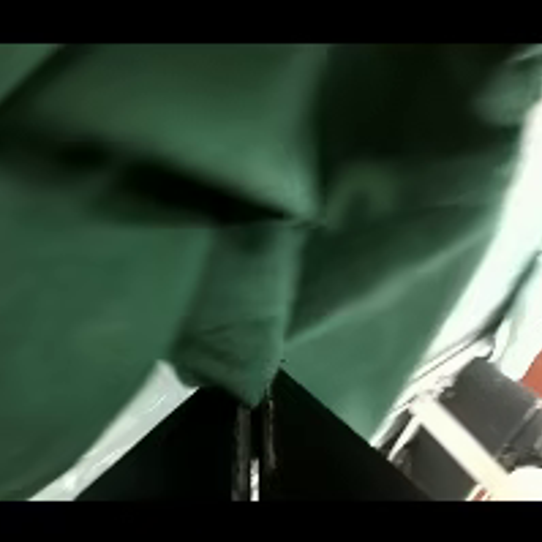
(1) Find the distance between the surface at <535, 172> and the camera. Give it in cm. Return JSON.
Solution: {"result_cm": 44.8}
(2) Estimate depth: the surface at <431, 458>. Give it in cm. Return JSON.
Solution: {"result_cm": 56.5}
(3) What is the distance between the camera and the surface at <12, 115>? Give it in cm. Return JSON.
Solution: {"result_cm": 12.7}
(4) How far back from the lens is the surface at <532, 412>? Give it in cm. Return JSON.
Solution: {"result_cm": 58.1}
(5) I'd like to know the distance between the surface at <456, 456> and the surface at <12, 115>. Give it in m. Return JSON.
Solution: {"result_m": 0.469}
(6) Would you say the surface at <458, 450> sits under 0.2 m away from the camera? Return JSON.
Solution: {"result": false}
